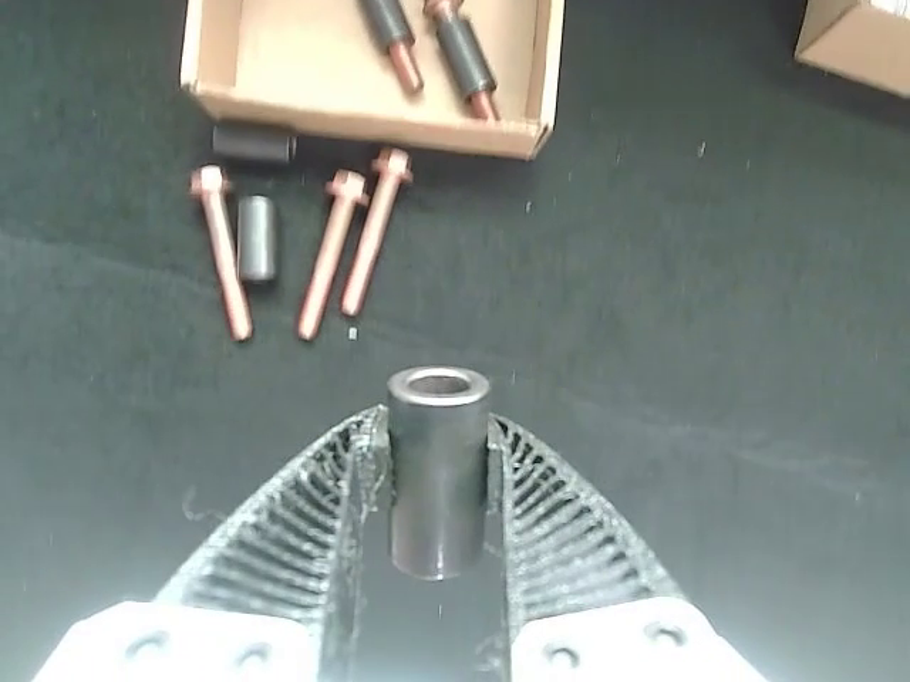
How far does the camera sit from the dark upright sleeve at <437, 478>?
Around 12 cm.
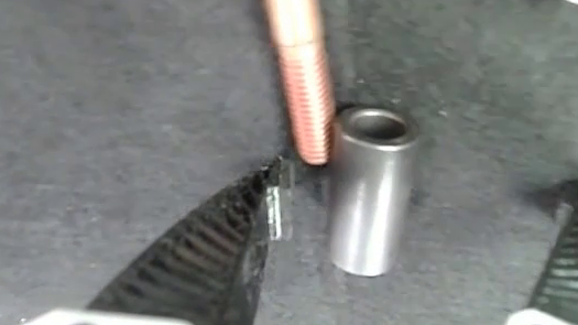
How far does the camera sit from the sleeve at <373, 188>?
Around 12 cm.
